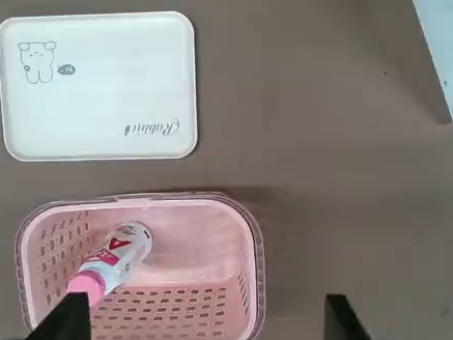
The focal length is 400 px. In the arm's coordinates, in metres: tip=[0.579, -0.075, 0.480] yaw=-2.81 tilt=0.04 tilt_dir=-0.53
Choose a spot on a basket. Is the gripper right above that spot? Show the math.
Basket: pixel (246, 257)
Spot straight below the gripper: (238, 171)
Offset right in the image ≈ 0.013 m
Offset up in the image ≈ -0.094 m
Image right, in the arm's axes = (cos(yaw), sin(yaw)) = (cos(-2.81), sin(-2.81)) = (-0.946, -0.326)
Image up, in the arm's axes = (-sin(yaw), cos(yaw)) = (0.326, -0.946)
Move = offset right * image right + offset up * image up = 0.013 * (-0.946, -0.326) + (-0.094) * (0.326, -0.946) = (-0.043, 0.085) m
New position = tip + move = (0.579, -0.075) + (-0.043, 0.085) = (0.536, 0.010) m
Distance to move = sqrt((-0.043)^2 + 0.085^2) = 0.095 m
Lined up (within 0.02 m)? 0.095 >= 0.02, so no
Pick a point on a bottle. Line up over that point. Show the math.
Bottle: pixel (109, 261)
Spot straight below the gripper: (238, 171)
Offset right in the image ≈ -0.156 m
Offset up in the image ≈ -0.097 m
Image right, in the arm's axes = (cos(yaw), sin(yaw)) = (cos(-2.81), sin(-2.81)) = (-0.946, -0.326)
Image up, in the arm's axes = (-sin(yaw), cos(yaw)) = (0.326, -0.946)
Move = offset right * image right + offset up * image up = -0.156 * (-0.946, -0.326) + (-0.097) * (0.326, -0.946) = (0.116, 0.143) m
New position = tip + move = (0.579, -0.075) + (0.116, 0.143) = (0.695, 0.068) m
Distance to move = sqrt(0.116^2 + 0.143^2) = 0.184 m
Lined up to begin with (within 0.02 m)? 0.184 >= 0.02, so no
